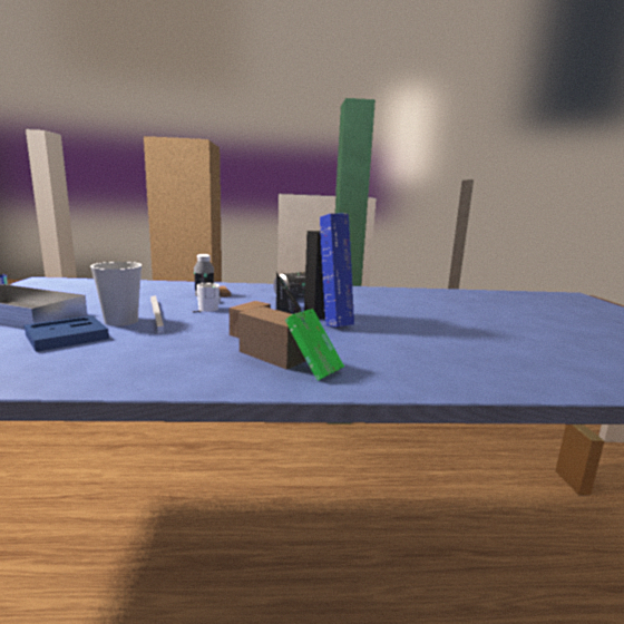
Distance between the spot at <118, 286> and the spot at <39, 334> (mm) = 153
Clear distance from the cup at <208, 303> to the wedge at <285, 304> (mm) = 128
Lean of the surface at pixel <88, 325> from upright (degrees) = 87
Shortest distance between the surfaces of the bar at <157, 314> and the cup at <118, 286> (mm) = 30
